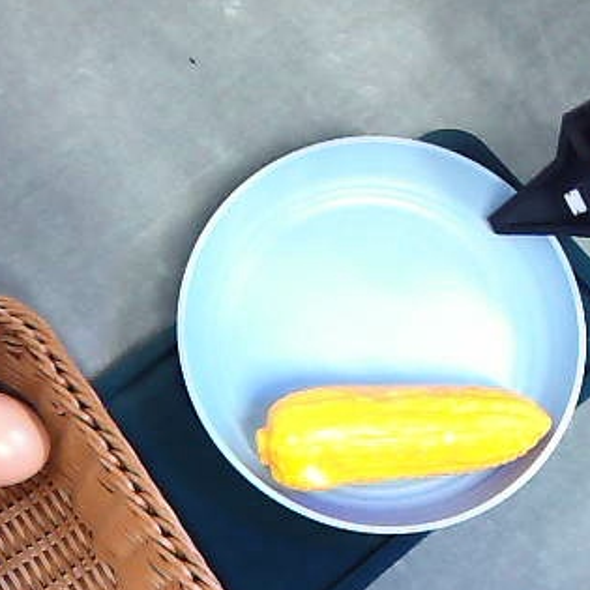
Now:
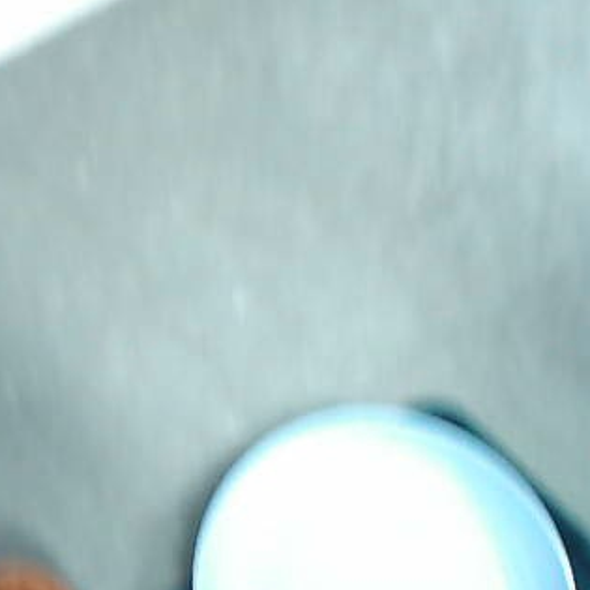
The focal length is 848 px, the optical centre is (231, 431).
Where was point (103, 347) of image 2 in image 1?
[78, 61]
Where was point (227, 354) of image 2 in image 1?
[218, 72]
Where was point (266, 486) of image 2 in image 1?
[259, 219]
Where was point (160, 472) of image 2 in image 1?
[143, 204]
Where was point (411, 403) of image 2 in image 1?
[421, 131]
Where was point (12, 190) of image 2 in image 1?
out of view
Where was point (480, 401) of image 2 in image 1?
[498, 129]
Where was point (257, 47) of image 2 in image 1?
out of view
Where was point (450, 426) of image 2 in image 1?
[463, 156]
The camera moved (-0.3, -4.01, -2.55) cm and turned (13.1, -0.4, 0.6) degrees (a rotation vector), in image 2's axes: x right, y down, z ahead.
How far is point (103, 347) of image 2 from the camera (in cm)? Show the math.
In image 1: (78, 61)
Lens distortion: small
Without the rotation = (78, 61) rotated by (-13.1, 0.4, -0.6) degrees = (92, 276)
Parallax in y = 276 − 347 = -71 px
Pixels from centre = 276 − 431 = -155 px
Depth = (focal length × move down − pixels from centre × move ahead) / parallax = (848 × (-4.01) − (-155) × (-2.55)) / (-71) = (-3400.48 − 395.25) / (-71) = -3795.73 / (-71) = 53.5 cm
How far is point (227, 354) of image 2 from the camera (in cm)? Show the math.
In image 1: (218, 72)
Lens distortion: small
Without the rotation = (218, 72) rotated by (-13.1, 0.4, -0.6) degrees = (222, 284)
Parallax in y = 284 − 354 = -70 px
Pixels from centre = 284 − 431 = -147 px
Depth = (focal length × move down − pixels from centre × move ahead) / parallax = (848 × (-4.01) − (-147) × (-2.55)) / (-70) = (-3400.48 − 374.85) / (-70) = -3775.33 / (-70) = 53.9 cm
